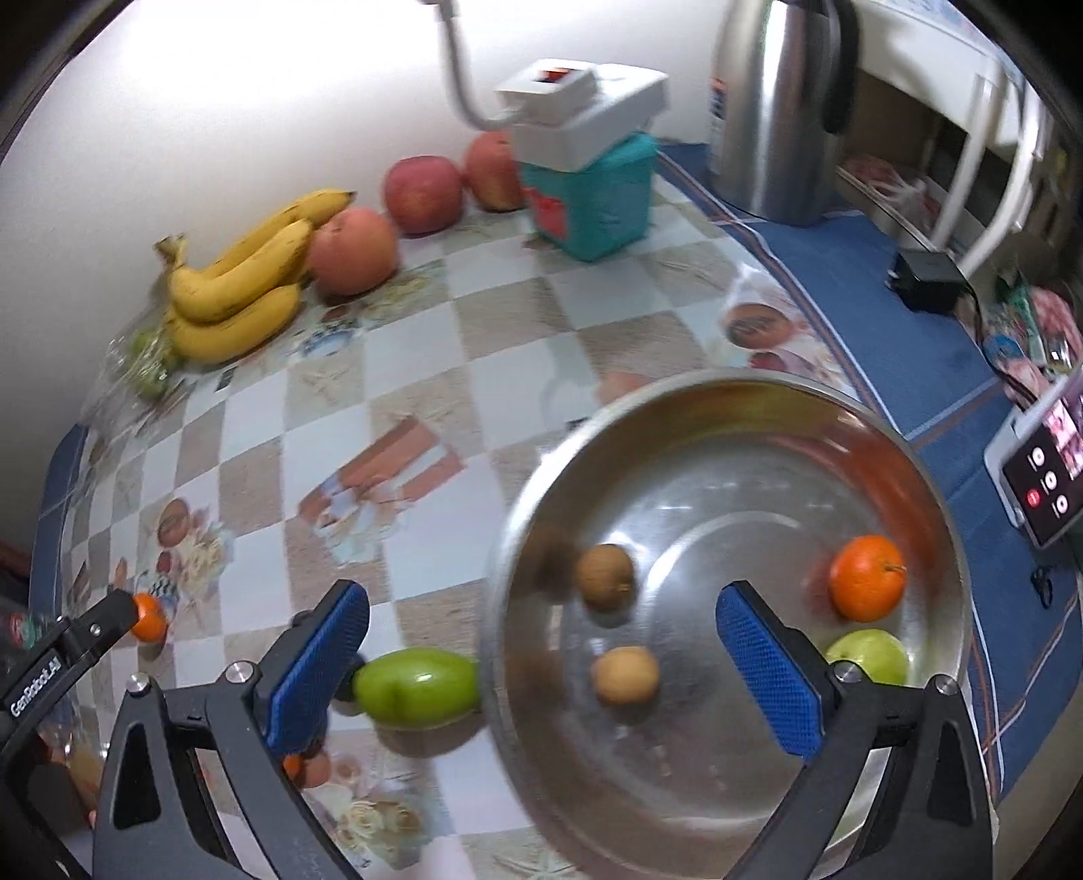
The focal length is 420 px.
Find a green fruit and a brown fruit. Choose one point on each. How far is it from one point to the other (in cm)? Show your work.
Green fruit: at (415, 688), depth ≈ 14.1 cm
Brown fruit: at (603, 569), depth ≈ 15.8 cm
Gap in the image plane ≈ 8.7 cm
Depth gap = 15.8 - 14.1 = 1.7 cm
Straight-line distance = sqrt(gap in the image plane^2 + depth gap^2) = sqrt(8.7^2 + 1.7^2) = 8.9 cm
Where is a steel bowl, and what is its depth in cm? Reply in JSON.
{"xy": [719, 478], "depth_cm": 19.0}
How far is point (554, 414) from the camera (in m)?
0.216
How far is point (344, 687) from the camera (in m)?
0.156
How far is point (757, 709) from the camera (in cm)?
14.3
